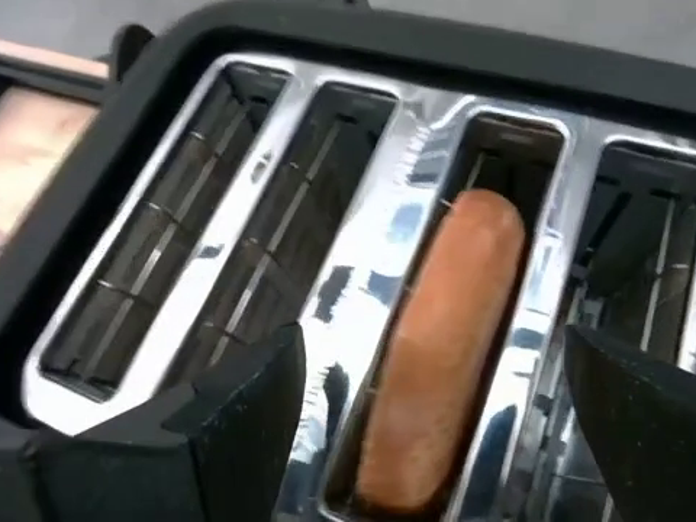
Estimate the straight-line distance from the gripper tips to the toasted bagel at (440, 348). Tell me briefly. Something like 4mm.
